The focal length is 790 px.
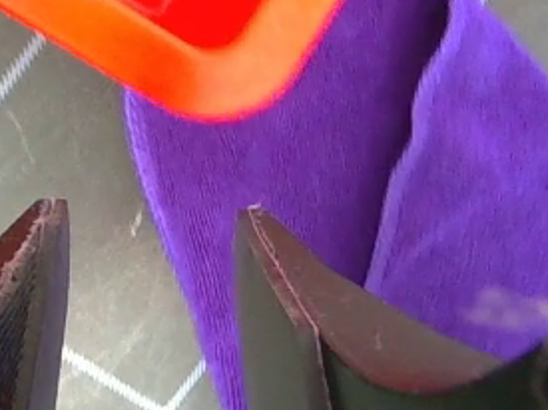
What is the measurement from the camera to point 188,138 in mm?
237

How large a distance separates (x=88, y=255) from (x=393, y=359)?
17.2 cm

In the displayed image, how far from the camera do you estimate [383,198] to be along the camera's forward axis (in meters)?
0.26

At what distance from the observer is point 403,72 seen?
0.25 meters

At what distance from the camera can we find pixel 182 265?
24.5cm

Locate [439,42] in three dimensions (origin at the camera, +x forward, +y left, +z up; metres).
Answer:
(0.247, -0.051, 0.051)

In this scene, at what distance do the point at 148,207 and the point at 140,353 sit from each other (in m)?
0.05

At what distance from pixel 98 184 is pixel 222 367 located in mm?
70

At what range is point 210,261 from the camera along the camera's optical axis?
24.8 centimetres

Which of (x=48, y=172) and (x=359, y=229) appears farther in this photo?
(x=359, y=229)

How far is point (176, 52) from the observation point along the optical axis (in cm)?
15.3

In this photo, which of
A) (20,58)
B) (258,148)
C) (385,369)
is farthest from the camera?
(258,148)

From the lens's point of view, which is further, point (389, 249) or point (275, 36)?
point (389, 249)

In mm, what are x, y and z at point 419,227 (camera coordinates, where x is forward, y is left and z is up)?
(268, -47, -7)

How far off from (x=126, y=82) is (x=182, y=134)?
84 mm

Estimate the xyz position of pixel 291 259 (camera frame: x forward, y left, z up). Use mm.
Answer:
(117, -2, -8)

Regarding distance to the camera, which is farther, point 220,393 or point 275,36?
point 220,393

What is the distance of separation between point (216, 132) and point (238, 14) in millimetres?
73

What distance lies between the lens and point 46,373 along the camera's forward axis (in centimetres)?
12.1

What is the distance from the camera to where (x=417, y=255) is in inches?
10.65

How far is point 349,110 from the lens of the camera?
250mm

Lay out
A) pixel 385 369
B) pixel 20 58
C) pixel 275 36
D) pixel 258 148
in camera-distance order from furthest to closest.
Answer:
pixel 258 148, pixel 20 58, pixel 275 36, pixel 385 369

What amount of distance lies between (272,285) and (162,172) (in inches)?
5.39
